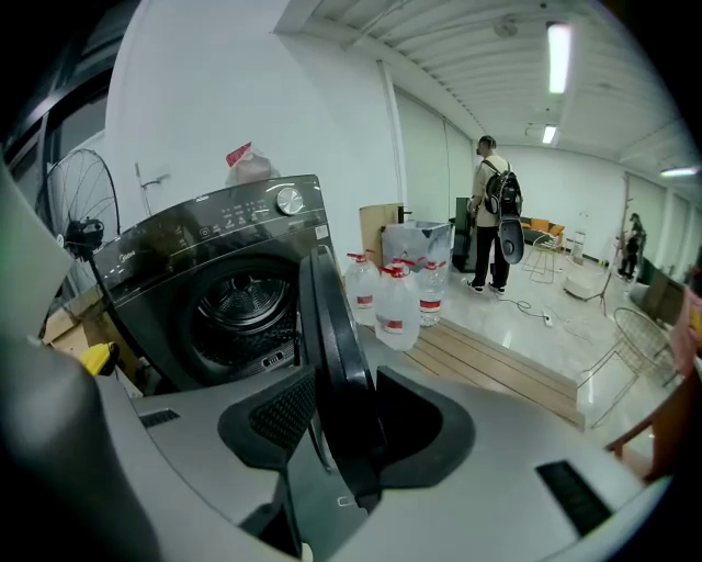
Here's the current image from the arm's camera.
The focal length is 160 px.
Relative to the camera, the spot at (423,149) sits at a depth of 177 cm.
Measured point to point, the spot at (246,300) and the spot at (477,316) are 166 cm apart.
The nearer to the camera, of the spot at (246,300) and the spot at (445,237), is the spot at (246,300).
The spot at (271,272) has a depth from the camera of 40 cm.
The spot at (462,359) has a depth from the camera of 86 cm.
